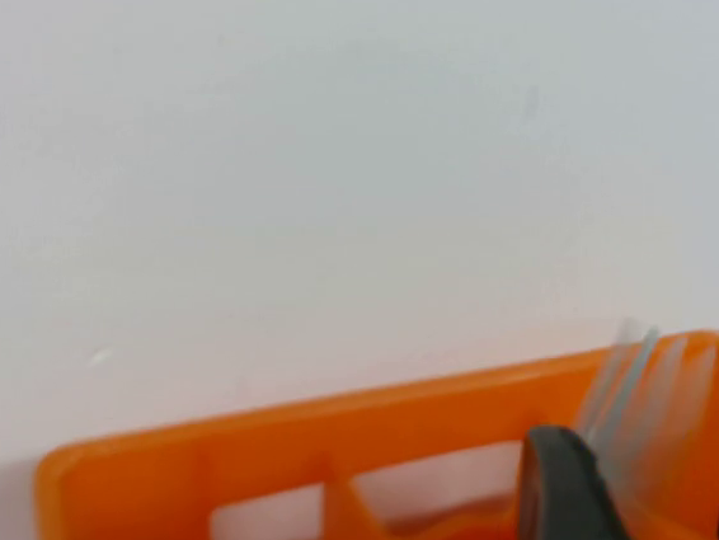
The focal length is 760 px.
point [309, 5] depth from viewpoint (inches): 7.2
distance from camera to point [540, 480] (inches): 3.6
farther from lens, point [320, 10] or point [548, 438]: point [320, 10]
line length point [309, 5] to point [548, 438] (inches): 4.8
